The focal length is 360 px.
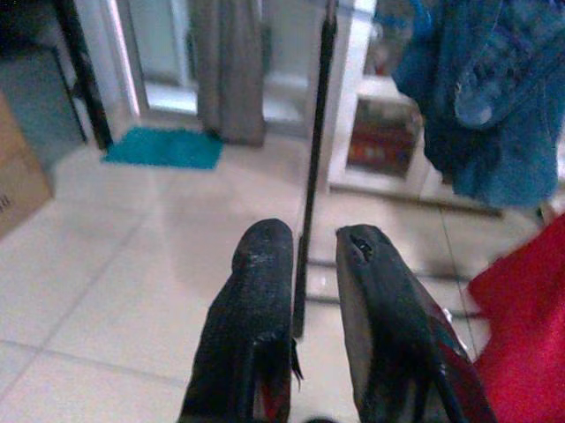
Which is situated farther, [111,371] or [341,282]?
[111,371]

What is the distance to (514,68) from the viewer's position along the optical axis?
0.60 m

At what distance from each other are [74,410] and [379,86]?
114.6cm

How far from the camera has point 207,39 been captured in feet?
4.25

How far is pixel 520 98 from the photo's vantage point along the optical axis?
59.8 centimetres

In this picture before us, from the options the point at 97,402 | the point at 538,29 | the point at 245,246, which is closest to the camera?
the point at 245,246

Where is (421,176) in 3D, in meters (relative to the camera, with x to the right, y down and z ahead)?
(0.477, -0.121, 1.253)

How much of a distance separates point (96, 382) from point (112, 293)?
0.24 m

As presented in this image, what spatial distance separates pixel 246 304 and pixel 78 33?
1.54 m

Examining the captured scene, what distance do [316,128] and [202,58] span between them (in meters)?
0.80

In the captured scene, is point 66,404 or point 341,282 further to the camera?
point 66,404

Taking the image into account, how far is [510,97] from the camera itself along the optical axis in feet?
1.99

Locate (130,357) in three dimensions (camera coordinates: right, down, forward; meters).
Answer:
(-0.370, 0.350, 0.853)

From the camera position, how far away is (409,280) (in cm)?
7.0

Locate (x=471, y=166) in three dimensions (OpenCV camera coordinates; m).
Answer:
(0.371, -0.088, 0.710)

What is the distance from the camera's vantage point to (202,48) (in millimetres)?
1324

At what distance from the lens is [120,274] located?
1.02 m

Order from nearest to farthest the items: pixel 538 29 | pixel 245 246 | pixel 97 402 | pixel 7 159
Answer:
pixel 245 246 < pixel 538 29 < pixel 97 402 < pixel 7 159

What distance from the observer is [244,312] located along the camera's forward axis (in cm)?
6.1

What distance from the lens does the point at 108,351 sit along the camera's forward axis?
0.86 metres

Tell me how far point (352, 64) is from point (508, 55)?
1.707 feet

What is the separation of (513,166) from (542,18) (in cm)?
23.8
